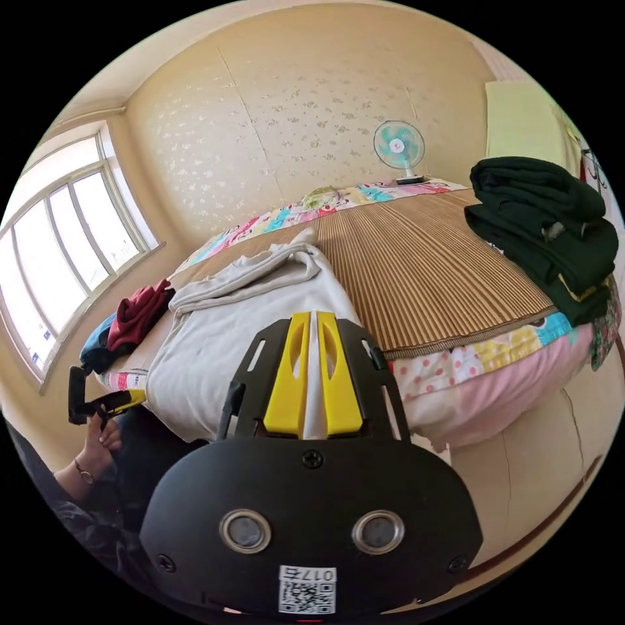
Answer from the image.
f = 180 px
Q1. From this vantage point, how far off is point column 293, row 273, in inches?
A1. 17.2 in from the camera.

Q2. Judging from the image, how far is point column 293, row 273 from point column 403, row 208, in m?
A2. It's about 0.616 m.

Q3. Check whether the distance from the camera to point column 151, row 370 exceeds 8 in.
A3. yes

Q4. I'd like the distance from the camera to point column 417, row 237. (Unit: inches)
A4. Its depth is about 16.9 in.

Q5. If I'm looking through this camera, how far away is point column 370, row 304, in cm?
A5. Point column 370, row 304 sits about 30.6 cm away.

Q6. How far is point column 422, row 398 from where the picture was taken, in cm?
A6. The camera is 18.8 cm from point column 422, row 398.

